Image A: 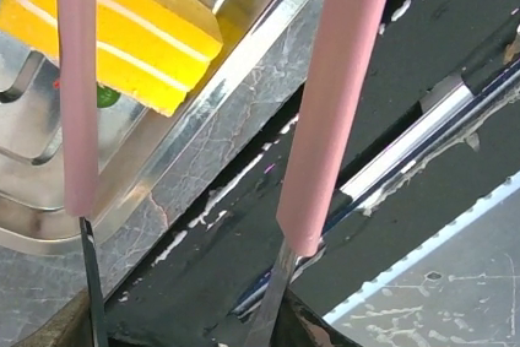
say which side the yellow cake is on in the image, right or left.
Left
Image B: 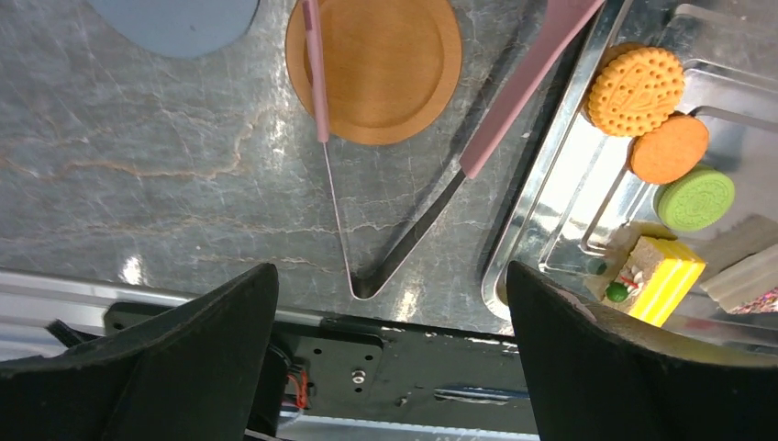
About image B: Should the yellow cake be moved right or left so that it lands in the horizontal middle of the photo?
Left
